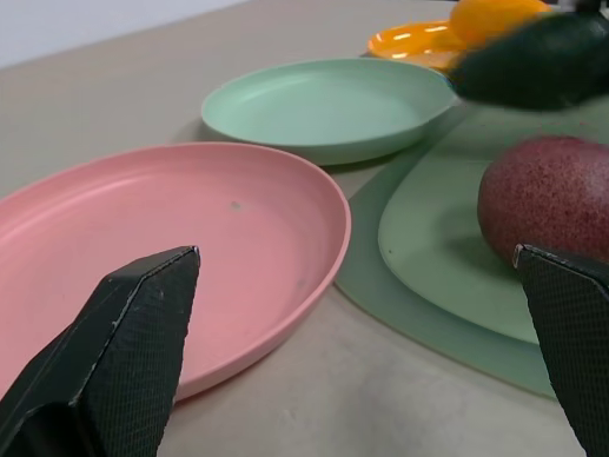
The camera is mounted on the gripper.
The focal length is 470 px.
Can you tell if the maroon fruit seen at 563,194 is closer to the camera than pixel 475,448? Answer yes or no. No
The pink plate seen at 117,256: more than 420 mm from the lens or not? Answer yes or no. No
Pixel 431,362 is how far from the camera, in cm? 16.6
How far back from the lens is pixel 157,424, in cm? 7.8
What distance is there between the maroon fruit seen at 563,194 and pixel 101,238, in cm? 21.9
